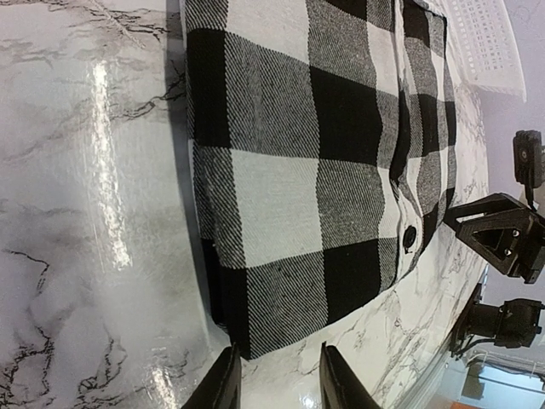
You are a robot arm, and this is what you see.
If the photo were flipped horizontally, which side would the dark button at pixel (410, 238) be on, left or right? left
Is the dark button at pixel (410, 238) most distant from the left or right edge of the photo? left
